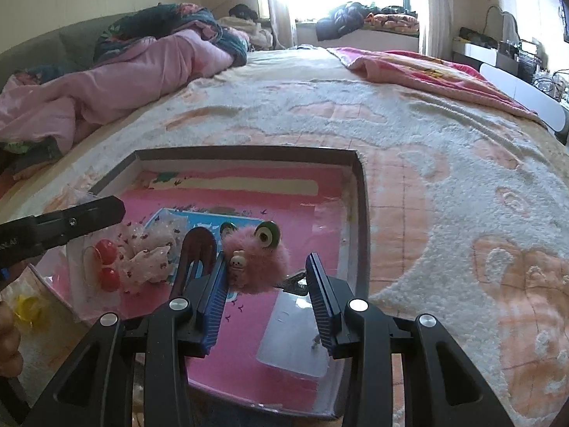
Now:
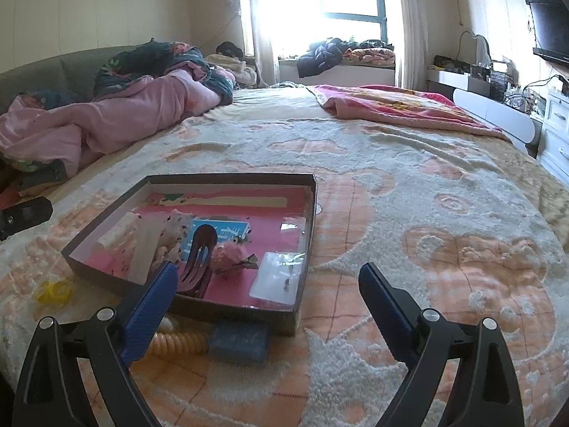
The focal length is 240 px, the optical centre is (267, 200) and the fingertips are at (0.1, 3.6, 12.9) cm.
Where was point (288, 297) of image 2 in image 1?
[317, 366]
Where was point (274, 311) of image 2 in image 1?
[303, 418]
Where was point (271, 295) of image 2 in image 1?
[291, 361]
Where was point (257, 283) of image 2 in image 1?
[269, 340]
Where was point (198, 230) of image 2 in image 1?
[189, 236]
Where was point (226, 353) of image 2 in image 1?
out of view
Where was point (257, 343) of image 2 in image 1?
out of view
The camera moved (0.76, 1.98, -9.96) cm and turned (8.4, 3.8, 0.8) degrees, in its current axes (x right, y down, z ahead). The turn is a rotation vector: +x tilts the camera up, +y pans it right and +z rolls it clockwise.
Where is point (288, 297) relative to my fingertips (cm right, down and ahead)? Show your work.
In image 1: (317, 366)
Lens distortion: too large to triangulate
Depth ≈ 18.7 cm
Right of the camera ≈ 1.7 cm
Down from the camera ≈ 8.1 cm
Offset = (right, down, depth) - fingertips = (1.7, 8.1, 18.7) - (0.1, 3.6, 12.9) = (1.6, 4.5, 5.8) cm
Between the fingers? no
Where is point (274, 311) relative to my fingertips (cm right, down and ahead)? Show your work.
In image 1: (303, 418)
Lens distortion: too large to triangulate
Depth ≈ 15.3 cm
Right of the camera ≈ 0.5 cm
Down from the camera ≈ 7.7 cm
Offset = (right, down, depth) - fingertips = (0.5, 7.7, 15.3) - (0.1, 3.6, 12.9) = (0.4, 4.1, 2.4) cm
Between the fingers? no
